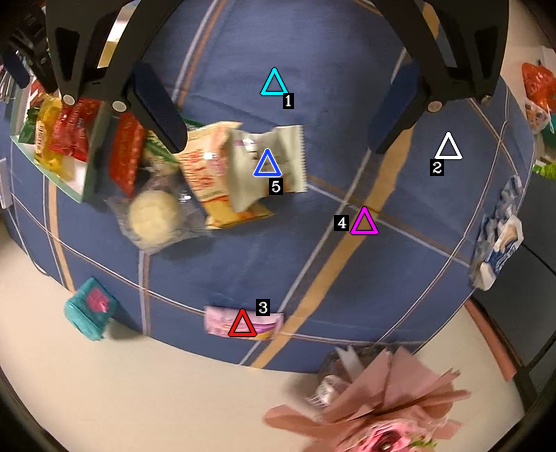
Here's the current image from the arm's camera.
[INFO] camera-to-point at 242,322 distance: 0.249m
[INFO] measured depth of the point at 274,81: 0.171m
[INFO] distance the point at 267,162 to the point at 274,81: 0.083m
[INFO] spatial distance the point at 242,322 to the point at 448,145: 0.350m
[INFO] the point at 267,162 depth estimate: 0.165m
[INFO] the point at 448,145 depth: 0.195m
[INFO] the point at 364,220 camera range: 0.231m
